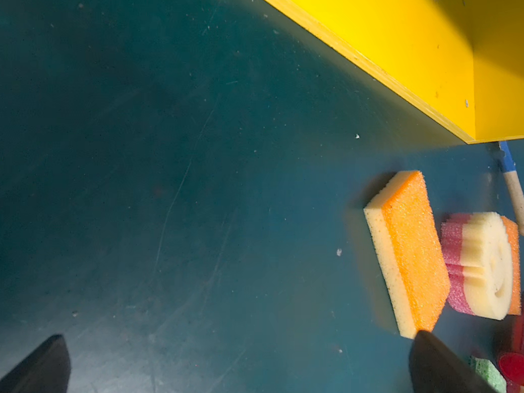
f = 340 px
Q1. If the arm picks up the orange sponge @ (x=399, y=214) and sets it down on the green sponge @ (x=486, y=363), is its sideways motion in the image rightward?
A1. yes

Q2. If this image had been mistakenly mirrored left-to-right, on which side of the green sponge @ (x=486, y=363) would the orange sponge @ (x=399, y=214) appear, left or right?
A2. right

